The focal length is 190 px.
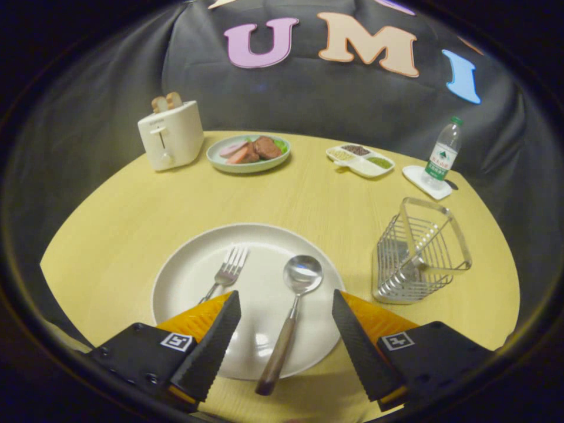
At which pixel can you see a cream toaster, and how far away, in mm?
(171,136), 368 mm

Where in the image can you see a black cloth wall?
(323, 100)

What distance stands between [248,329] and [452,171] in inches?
32.18

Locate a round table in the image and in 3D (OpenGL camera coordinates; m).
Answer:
(147,211), at (-0.271, 0.003, -0.319)

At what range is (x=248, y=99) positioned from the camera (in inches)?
24.92

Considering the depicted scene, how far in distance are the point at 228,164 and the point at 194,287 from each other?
28.4 cm

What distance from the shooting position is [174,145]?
1.275ft

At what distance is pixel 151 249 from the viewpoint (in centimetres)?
24.8

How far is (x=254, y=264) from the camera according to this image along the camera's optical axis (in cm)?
23.0

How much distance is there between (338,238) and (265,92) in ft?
2.19

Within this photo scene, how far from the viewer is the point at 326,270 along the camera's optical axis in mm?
205

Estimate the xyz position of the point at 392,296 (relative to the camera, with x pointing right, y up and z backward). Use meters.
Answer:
(0.122, -0.107, -0.168)

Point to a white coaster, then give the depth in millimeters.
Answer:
[426, 182], 388 millimeters

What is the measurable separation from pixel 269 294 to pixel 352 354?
0.14m

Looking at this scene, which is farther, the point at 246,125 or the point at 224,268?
the point at 246,125

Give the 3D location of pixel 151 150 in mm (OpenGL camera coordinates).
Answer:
(-327, 177, -377)

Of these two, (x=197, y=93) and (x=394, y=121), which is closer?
(x=394, y=121)

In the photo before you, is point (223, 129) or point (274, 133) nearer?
point (274, 133)

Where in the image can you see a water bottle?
(444, 153)

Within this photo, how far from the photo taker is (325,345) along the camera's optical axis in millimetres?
136

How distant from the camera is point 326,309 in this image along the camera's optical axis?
0.17 metres

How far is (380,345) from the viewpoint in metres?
0.06
